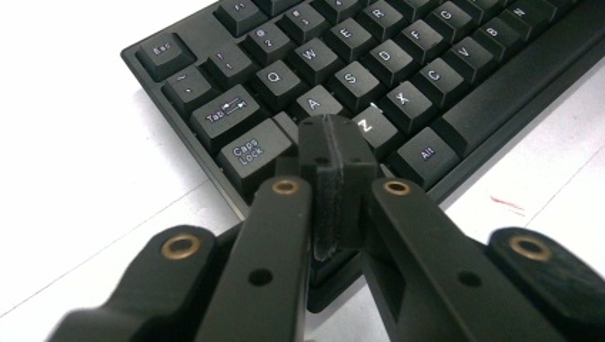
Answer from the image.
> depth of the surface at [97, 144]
About 5.0 inches.
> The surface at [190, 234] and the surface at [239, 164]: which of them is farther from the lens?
The surface at [239, 164].
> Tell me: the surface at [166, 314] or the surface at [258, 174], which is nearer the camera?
The surface at [166, 314].
